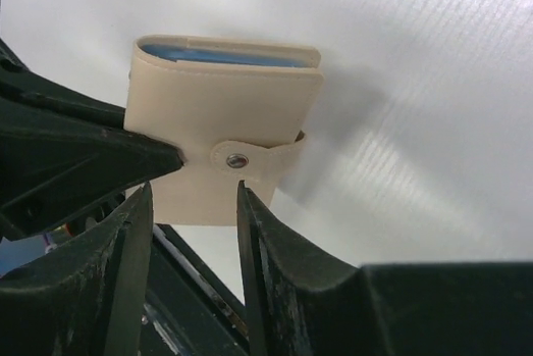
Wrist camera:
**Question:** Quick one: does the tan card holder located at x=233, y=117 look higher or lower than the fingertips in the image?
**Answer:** higher

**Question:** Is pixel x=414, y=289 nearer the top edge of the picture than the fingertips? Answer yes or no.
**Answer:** no

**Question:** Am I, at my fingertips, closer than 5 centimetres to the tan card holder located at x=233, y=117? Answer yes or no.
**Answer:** yes

